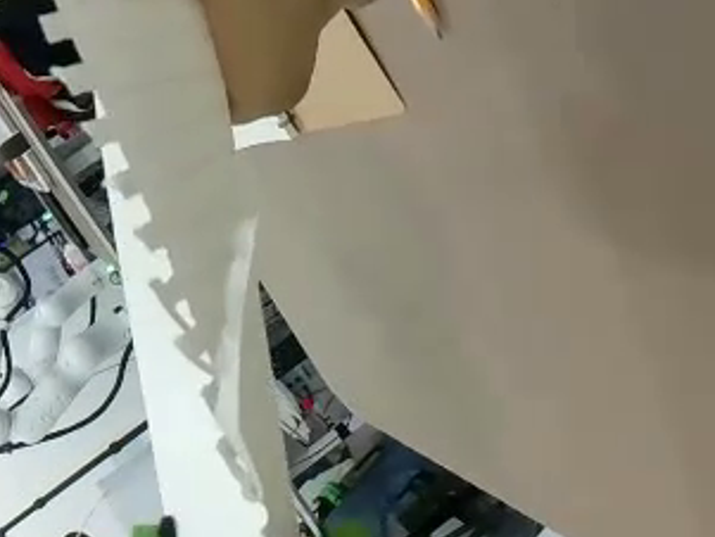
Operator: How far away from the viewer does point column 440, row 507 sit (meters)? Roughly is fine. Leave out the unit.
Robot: 3.76
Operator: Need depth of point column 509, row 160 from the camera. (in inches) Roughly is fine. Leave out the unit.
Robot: 14
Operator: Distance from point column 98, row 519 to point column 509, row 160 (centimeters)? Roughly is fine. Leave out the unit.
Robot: 320
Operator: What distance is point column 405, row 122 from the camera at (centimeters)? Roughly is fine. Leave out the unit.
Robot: 42
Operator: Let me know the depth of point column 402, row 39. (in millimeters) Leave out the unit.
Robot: 375
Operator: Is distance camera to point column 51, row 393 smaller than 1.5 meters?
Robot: No.
